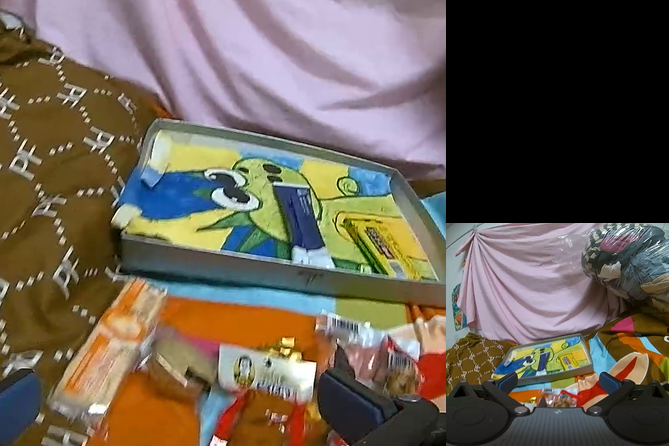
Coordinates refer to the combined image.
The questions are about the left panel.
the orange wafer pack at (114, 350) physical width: 37 mm
